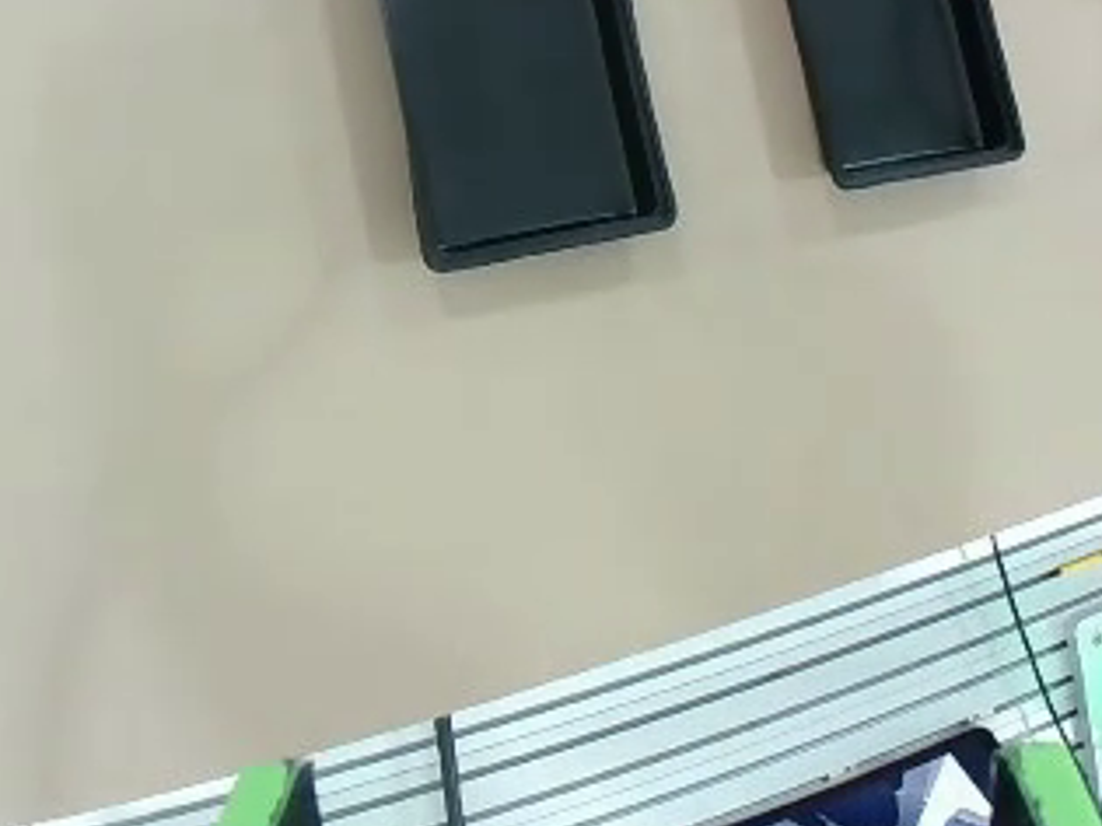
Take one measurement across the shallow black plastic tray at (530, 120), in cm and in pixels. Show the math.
Actual span ≈ 13.0 cm
Edges: (401, 97), (638, 52)
Span in the image = √((638 - 401)² + (97 - 52)²) = 241 px
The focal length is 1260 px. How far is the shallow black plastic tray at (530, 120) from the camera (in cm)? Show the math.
Distance from the camera = focal length · actual span / span in the image = 1260 · 13.0 / 241 = 68.0 cm
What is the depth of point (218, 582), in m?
0.62
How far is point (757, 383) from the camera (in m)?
0.72
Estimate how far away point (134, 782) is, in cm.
60.1
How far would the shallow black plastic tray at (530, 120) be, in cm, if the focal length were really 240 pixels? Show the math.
Distance from the camera = focal length · actual span / span in the image = 240 · 13.0 / 241 = 12.9 cm
